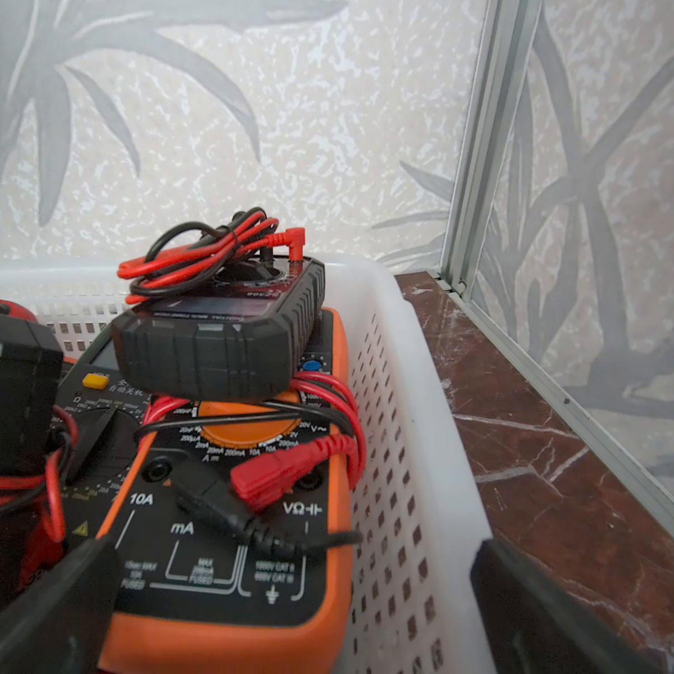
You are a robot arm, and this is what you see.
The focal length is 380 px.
Q: Along the approach vector, what's the offset from the TCP to the black multimeter at pixel <212, 342> in cm?
A: 4.1 centimeters
Q: Along the approach vector, what's the offset from the TCP to the white perforated basket at pixel <418, 513> in cm?
A: 3.0 centimeters
Q: Give the up/down error between the gripper's forward axis and the orange multimeter at pixel <216, 607>, measured in the wrist camera view. Answer in cm.
A: down by 0.7 centimeters
